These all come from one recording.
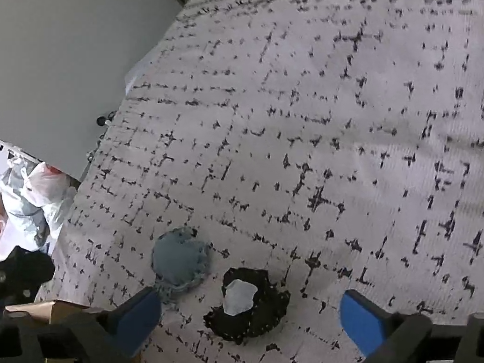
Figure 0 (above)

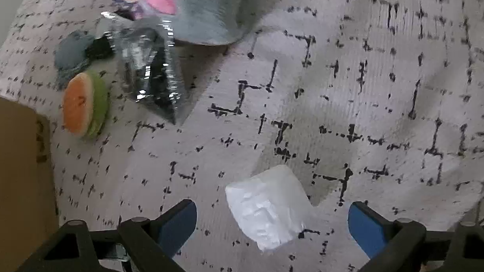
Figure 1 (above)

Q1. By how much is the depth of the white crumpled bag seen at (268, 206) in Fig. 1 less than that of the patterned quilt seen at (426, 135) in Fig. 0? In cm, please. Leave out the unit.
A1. 5.2

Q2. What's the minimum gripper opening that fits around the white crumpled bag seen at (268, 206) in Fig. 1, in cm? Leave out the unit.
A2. 4.3

